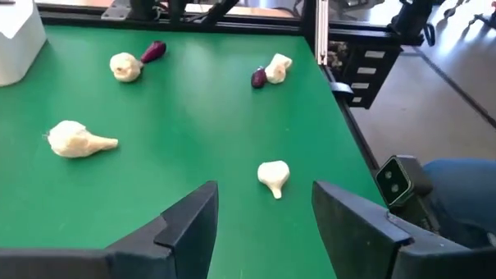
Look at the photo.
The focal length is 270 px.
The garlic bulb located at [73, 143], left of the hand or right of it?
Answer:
left
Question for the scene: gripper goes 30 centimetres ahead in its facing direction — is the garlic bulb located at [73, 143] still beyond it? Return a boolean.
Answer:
false
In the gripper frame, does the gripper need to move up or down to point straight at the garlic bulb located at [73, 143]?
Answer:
down
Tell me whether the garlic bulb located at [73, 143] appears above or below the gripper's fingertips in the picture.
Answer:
above
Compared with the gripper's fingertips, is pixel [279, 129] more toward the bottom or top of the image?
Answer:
top
